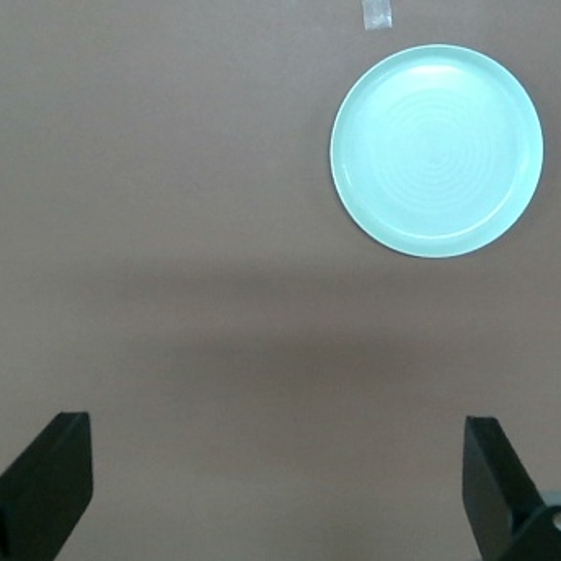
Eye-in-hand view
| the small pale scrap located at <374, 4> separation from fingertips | 0.448 m |
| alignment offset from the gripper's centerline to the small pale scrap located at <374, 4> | 0.057 m right; 0.190 m up |
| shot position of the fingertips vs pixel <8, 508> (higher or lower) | higher |
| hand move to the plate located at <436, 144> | 0.112 m right; 0.069 m up; 0.402 m forward |
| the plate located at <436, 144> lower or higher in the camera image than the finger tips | higher |
